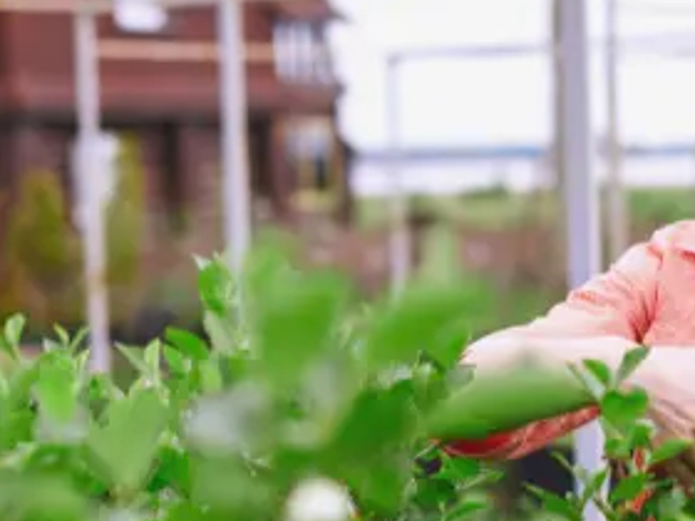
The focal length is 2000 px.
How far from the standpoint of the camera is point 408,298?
74 centimetres

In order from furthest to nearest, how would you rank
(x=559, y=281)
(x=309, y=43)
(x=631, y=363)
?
(x=309, y=43)
(x=559, y=281)
(x=631, y=363)

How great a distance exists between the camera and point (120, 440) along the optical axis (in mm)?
887

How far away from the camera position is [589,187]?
4.10 m

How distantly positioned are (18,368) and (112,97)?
81.6 feet

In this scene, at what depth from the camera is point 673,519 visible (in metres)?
1.16

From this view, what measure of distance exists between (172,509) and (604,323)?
1.09 meters

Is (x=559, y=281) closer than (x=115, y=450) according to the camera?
No

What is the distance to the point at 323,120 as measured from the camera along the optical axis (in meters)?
29.6

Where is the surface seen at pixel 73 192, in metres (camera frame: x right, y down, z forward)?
(-3.35, -0.83, 24.55)

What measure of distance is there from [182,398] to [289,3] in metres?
28.2

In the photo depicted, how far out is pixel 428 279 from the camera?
74 centimetres

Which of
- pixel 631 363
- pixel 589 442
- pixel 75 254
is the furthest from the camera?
pixel 75 254

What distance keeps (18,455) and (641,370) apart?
503 millimetres

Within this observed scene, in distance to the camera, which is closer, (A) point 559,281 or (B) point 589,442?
(B) point 589,442

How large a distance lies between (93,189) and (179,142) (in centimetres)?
1639

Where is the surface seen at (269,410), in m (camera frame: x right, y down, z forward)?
(-0.03, 0.06, 0.76)

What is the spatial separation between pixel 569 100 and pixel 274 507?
10.0 ft

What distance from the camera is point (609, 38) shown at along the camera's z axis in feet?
34.3

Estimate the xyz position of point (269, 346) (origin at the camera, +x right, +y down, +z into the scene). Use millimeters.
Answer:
(-28, 31, 723)

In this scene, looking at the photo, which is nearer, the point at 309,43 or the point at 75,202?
the point at 75,202

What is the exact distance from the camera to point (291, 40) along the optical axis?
97.9 ft

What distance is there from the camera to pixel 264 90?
27.9 meters
